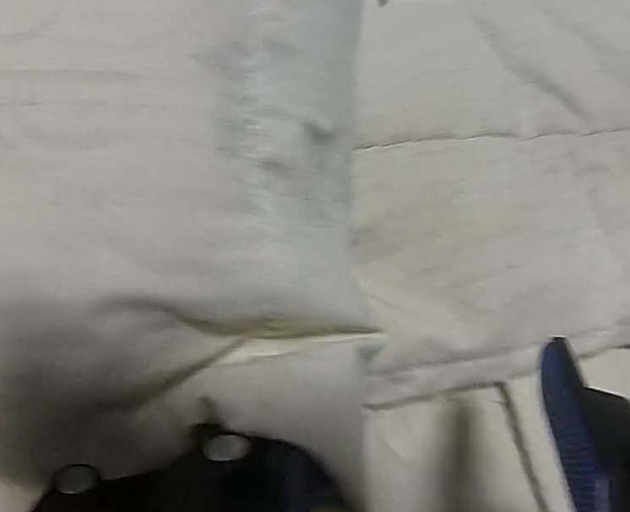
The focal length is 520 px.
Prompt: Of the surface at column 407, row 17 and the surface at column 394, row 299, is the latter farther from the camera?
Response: No

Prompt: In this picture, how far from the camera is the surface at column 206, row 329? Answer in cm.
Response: Roughly 12.9 cm

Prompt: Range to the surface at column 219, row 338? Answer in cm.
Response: Roughly 13.0 cm

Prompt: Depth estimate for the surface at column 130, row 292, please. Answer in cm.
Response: Roughly 12.4 cm

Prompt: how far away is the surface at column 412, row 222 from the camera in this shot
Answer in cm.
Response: Roughly 19.0 cm

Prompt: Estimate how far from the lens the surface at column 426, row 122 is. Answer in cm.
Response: Roughly 20.7 cm

